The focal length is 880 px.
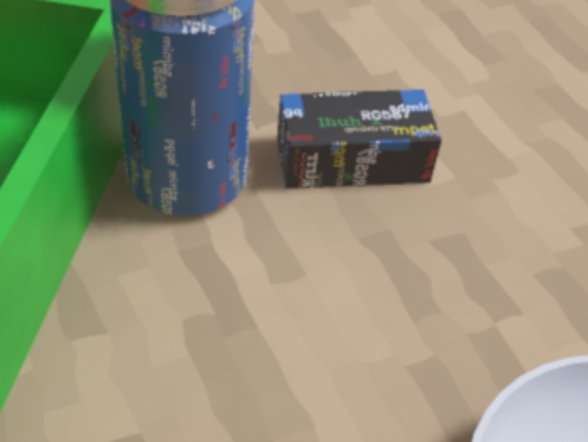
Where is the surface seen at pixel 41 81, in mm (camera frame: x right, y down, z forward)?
(-150, -83, 517)

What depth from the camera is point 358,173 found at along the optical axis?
0.492 metres

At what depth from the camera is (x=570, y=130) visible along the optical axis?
0.547 m

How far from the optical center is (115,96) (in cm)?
47.3

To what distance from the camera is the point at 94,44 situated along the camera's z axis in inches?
17.74

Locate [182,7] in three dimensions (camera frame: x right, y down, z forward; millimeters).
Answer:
(-48, -91, 378)

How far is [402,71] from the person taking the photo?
22.70 inches

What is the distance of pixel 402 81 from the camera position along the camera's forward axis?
0.569 meters

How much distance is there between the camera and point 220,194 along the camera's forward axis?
0.465m

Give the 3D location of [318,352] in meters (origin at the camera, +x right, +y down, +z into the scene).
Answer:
(0.012, 0.063, 0.419)

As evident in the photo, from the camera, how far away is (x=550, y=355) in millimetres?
429

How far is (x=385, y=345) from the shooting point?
1.395ft
